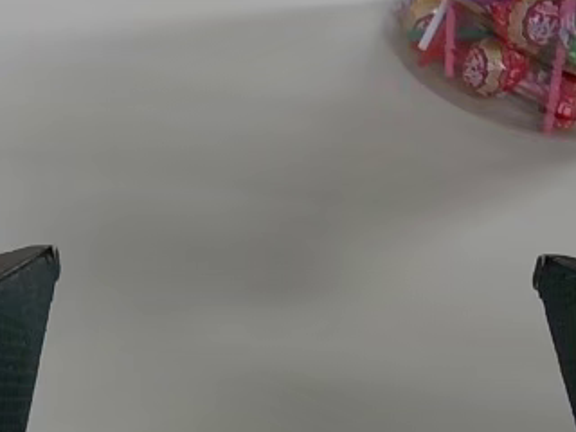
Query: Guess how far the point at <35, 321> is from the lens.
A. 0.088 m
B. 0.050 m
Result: A
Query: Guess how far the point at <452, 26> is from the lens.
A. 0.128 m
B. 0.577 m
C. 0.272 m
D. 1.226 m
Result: C
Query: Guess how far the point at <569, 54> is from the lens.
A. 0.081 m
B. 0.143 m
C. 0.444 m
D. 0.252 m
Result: D
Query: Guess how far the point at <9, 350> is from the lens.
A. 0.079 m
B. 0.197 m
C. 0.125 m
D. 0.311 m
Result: A
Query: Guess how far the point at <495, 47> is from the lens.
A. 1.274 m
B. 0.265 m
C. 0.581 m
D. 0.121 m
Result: B
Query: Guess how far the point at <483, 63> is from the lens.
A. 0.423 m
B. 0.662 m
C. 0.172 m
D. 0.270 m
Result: D
